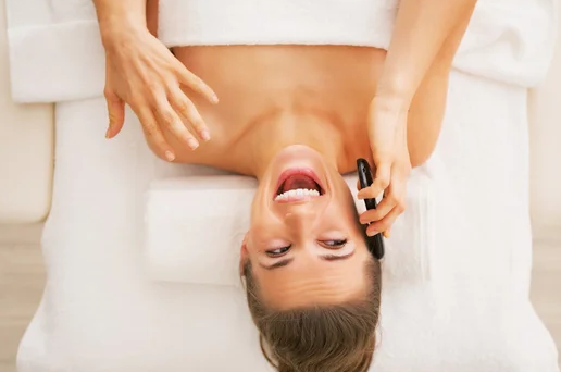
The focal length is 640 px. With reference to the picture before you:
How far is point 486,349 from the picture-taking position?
1.10 m

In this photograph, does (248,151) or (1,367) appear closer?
(248,151)

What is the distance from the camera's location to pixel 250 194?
106 cm

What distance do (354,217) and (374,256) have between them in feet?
0.23

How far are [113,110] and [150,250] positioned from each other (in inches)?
9.4

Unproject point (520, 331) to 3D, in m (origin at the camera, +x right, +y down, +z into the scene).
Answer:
(0.42, 0.26, 1.11)

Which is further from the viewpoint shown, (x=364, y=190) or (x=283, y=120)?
(x=283, y=120)

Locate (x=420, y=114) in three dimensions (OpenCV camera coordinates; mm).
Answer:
(227, -116, 1032)

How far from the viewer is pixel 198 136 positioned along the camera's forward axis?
1053 mm

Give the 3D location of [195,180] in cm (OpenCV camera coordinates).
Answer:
(-15, -1, 110)

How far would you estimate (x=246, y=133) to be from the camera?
1063mm

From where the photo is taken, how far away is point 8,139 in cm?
113

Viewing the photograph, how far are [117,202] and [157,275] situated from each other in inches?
6.0

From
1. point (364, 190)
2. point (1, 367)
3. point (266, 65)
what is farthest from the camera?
point (1, 367)

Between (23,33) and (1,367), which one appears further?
(1,367)

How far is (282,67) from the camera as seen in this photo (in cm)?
103

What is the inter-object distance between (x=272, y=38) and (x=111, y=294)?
1.73 ft

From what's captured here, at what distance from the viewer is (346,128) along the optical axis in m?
1.05

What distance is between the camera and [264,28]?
101cm

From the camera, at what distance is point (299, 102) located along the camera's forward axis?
3.43ft

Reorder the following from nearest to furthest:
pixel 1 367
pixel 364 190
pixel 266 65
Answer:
1. pixel 364 190
2. pixel 266 65
3. pixel 1 367

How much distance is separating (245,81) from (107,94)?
0.73ft

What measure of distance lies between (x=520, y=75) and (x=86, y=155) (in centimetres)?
77
